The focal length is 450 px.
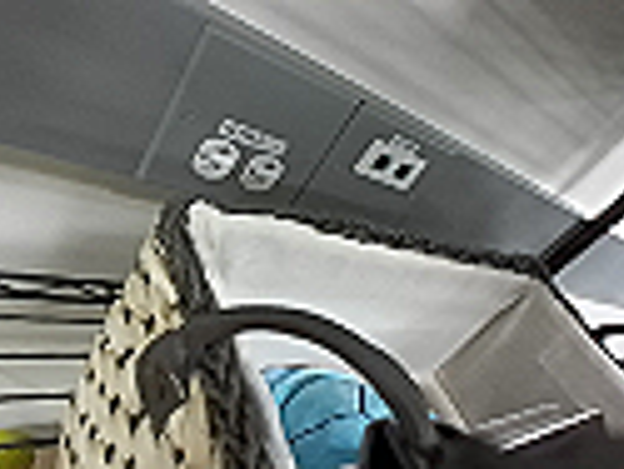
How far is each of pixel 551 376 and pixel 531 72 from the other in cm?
29.5

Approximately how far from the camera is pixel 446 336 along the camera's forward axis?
431 millimetres

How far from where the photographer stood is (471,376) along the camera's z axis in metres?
0.44

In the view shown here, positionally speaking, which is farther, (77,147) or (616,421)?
(616,421)

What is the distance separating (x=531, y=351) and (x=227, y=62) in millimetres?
358

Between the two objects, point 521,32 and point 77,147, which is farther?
point 521,32

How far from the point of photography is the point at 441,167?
16.95 inches

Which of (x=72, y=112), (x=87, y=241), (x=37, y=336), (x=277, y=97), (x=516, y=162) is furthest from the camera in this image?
(x=516, y=162)

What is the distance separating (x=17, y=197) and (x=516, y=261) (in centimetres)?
42.9

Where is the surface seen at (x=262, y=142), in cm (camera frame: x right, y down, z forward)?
(-3.7, -6.9, 33.9)

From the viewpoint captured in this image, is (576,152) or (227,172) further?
(576,152)

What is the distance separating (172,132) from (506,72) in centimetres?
32.4

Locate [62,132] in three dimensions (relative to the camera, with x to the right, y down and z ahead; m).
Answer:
(-0.156, -0.064, 0.284)

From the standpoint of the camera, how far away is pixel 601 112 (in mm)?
531

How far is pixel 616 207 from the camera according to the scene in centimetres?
58.0

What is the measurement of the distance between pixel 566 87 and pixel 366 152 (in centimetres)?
26.4

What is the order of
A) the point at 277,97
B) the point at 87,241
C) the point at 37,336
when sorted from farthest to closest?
the point at 37,336 → the point at 87,241 → the point at 277,97

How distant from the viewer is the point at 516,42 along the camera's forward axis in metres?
0.42

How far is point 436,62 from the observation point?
0.40m

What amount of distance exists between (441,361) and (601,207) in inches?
16.85

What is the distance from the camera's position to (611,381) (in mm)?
363

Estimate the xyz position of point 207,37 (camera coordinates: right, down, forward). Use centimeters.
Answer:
(-6.4, -12.0, 27.7)

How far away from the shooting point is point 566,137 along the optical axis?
541mm
